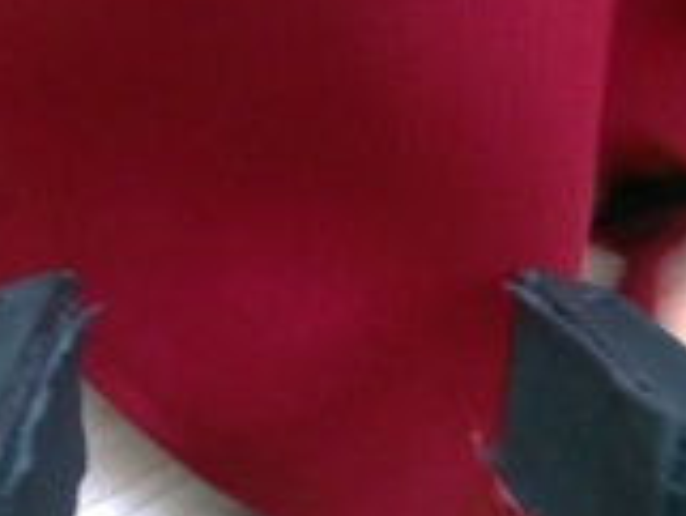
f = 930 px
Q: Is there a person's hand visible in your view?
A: No, there is no hand in view.
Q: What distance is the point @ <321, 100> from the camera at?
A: Approximately 4.8 in.
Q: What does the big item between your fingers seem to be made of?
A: It looks like fabric, as it has a fine woven-looking texture.
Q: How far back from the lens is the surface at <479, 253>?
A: Approximately 4.5 in.
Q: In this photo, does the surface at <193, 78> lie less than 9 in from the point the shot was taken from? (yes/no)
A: Yes.
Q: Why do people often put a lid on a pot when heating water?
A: A lid keeps heat and steam in, so the water boils sooner.
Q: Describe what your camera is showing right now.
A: A large, smooth red surface fills most of the view, with two dark, worn gripper fingers reaching in from the left and right edges. Behind it there is a pale surface with faint lines, and on the right another red area with a dark patch. The picture is rather blurry.
